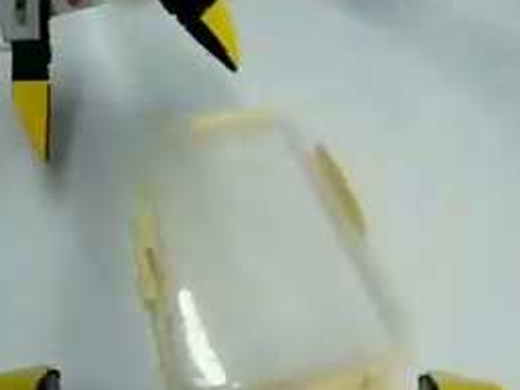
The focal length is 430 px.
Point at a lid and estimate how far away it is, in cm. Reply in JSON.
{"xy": [275, 323], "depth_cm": 18.4}
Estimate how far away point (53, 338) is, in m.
0.183
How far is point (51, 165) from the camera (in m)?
0.268
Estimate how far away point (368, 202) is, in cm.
23.3
